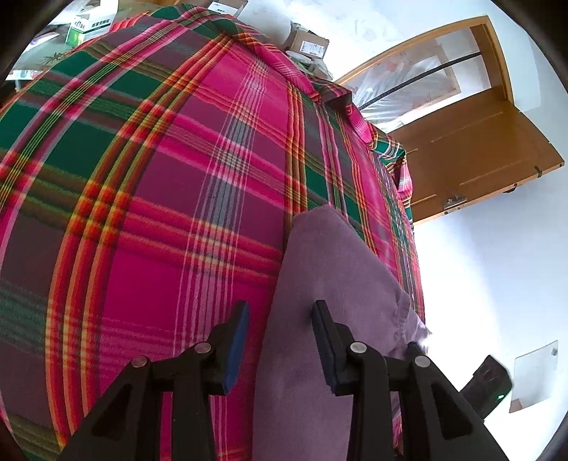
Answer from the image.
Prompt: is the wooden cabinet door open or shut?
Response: it's open

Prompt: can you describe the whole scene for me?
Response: a black gripper is over a red and green plaid cloth, with a mauve piece of fabric lying on top of it. behind that there's a white wall, a wooden cabinet with its door open, and some small boxes near the far edge. part of another black robot arm or gripper shows on the right.

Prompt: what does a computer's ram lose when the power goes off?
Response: the data stored in it

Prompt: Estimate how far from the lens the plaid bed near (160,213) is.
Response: 10.7 cm

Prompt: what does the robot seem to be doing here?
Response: it seems to be reaching down to handle a piece of mauve cloth.

